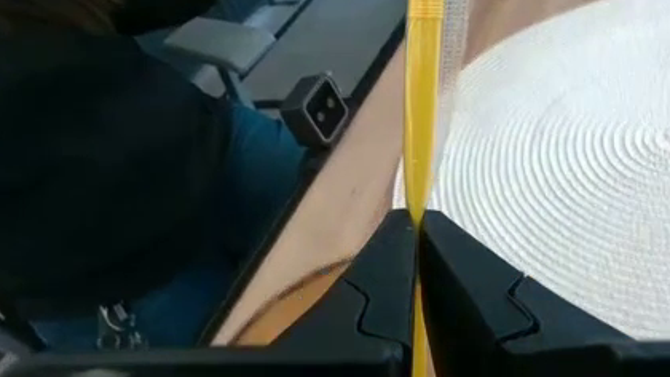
Operator: What's the depth of the yellow straw at (428, 58) in this frame?
A: 7.1 cm
B: 10.2 cm
Robot: B
Operator: Of the surface at (118, 174) and the surface at (645, 257), which sits deeper in the scene?
A: the surface at (118, 174)
B: the surface at (645, 257)
Robot: A
Operator: i need the depth for the surface at (142, 280)
A: 99.9 cm
B: 40.8 cm
C: 26.1 cm
D: 63.9 cm
Robot: D
Operator: checking depth order, the surface at (429, 85) or the surface at (19, 288) nearer the camera?
A: the surface at (429, 85)
B: the surface at (19, 288)
Robot: A
Operator: The surface at (236, 192) — depth?
A: 71.6 cm
B: 140.2 cm
C: 274.4 cm
Robot: A
Operator: Find the distance between the yellow straw at (428, 58) and the surface at (429, 85). In centimeters, please.
Robot: 0.5 cm
